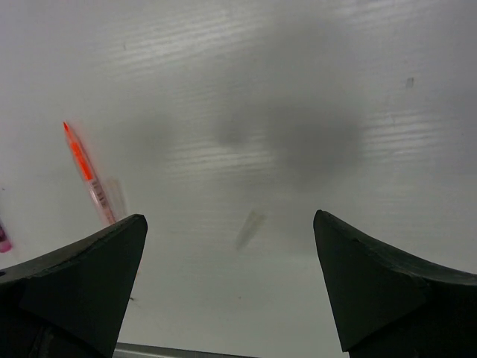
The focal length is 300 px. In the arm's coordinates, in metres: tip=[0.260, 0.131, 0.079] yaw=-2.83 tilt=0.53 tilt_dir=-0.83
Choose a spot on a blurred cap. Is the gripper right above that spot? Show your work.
Blurred cap: pixel (249, 227)
Spot straight below the gripper: (251, 179)
Error right in the image ≈ -0.003 m
Error up in the image ≈ -0.039 m
Image right, in the arm's axes = (cos(yaw), sin(yaw)) = (cos(-2.83), sin(-2.83)) = (-0.952, -0.307)
Image up, in the arm's axes = (-sin(yaw), cos(yaw)) = (0.307, -0.952)
Move = error right × image right + error up × image up = -0.003 × (-0.952, -0.307) + (-0.039) × (0.307, -0.952) = (-0.009, 0.038) m
Target = tip + move = (0.260, 0.131) + (-0.009, 0.038) = (0.251, 0.169) m
Length of the move = √((-0.009)² + 0.038²) = 0.039 m
Lined up (within 0.02 m)? 0.039 ≥ 0.02, so no
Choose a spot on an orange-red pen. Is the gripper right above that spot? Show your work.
Orange-red pen: pixel (89, 175)
Spot straight below the gripper: (251, 179)
Error right in the image ≈ -0.127 m
Error up in the image ≈ -0.005 m
Image right, in the arm's axes = (cos(yaw), sin(yaw)) = (cos(-2.83), sin(-2.83)) = (-0.952, -0.307)
Image up, in the arm's axes = (-sin(yaw), cos(yaw)) = (0.307, -0.952)
Move = error right × image right + error up × image up = -0.127 × (-0.952, -0.307) + (-0.005) × (0.307, -0.952) = (0.119, 0.044) m
Target = tip + move = (0.260, 0.131) + (0.119, 0.044) = (0.379, 0.175) m
Length of the move = √(0.119² + 0.044²) = 0.127 m
Lined up (within 0.02 m)? 0.127 ≥ 0.02, so no
